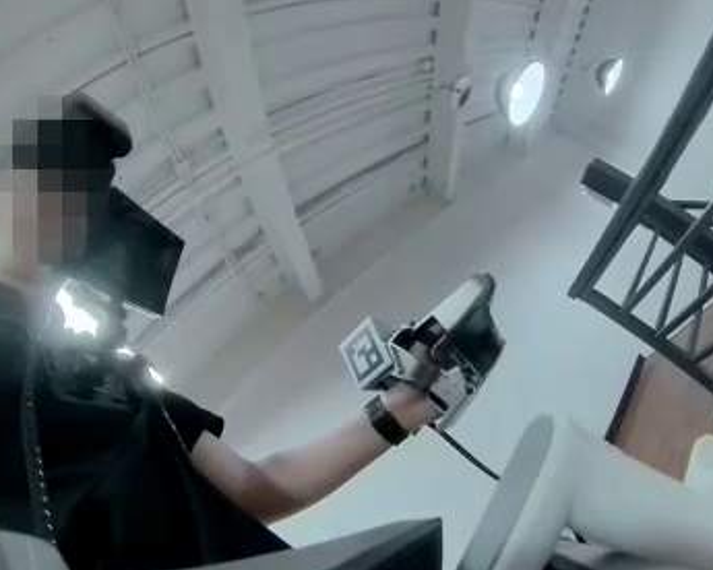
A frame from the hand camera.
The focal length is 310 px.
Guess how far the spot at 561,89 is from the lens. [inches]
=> 168.6
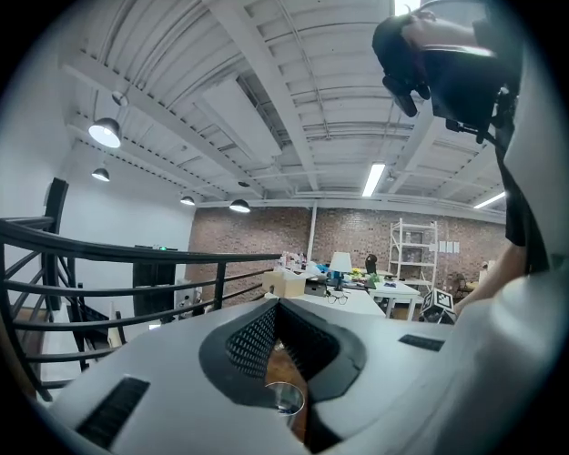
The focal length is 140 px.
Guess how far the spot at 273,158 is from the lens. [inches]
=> 97.0
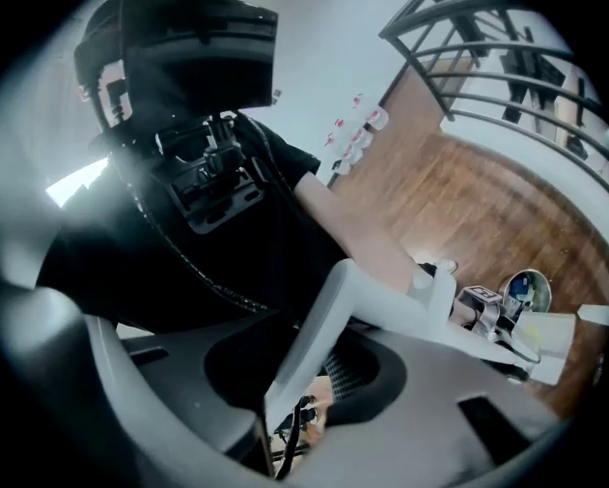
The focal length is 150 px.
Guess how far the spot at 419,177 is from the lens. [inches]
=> 39.8
